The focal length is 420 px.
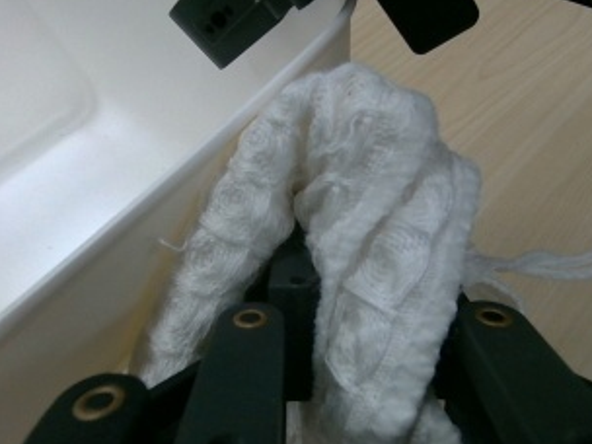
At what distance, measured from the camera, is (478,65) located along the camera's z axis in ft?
0.986

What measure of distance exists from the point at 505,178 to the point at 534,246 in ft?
0.152

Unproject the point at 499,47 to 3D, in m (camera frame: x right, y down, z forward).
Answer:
(0.152, -0.131, 0.309)

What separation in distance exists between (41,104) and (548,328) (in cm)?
33.1

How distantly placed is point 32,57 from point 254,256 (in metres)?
0.270

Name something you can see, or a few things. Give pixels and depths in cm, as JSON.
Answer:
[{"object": "cloth", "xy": [367, 152], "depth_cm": 8.0}]

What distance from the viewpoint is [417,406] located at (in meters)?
0.068

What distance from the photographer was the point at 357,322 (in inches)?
2.85

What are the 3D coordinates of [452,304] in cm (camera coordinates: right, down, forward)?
(2.8, 1.5, 7.3)

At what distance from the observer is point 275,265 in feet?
0.280

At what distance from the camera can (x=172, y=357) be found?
0.275 ft

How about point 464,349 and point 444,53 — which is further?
point 444,53

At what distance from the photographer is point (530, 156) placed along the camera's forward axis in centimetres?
24.9

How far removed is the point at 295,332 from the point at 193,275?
24 mm

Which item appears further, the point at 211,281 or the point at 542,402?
the point at 211,281

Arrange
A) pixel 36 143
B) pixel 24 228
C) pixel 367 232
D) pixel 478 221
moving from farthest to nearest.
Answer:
pixel 36 143 → pixel 24 228 → pixel 478 221 → pixel 367 232

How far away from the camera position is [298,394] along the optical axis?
8.0 centimetres

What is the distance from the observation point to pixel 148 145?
0.287 metres
